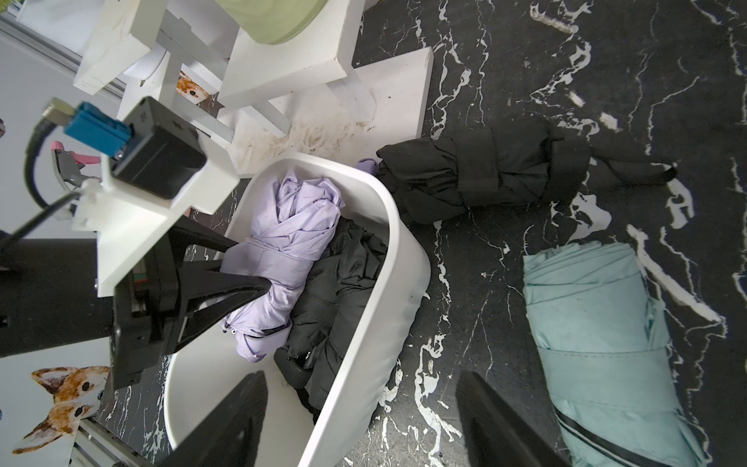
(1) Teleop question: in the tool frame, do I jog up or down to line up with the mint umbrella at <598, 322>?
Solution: down
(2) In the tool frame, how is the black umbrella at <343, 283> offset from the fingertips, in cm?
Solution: left: 2.0, then down: 6.6, then forward: 14.9
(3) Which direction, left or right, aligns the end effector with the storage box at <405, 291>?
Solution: right
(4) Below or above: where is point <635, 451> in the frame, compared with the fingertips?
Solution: below
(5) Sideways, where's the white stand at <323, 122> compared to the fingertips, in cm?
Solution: left: 6.3
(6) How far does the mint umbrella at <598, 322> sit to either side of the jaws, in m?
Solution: right: 0.147
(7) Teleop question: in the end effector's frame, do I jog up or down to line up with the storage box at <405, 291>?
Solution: down
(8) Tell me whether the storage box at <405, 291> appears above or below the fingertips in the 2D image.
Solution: above
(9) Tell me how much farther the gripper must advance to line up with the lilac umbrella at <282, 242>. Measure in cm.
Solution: 14.1
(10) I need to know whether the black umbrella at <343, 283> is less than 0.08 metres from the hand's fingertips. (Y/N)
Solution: N
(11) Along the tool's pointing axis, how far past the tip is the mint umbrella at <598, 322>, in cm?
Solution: 6.2
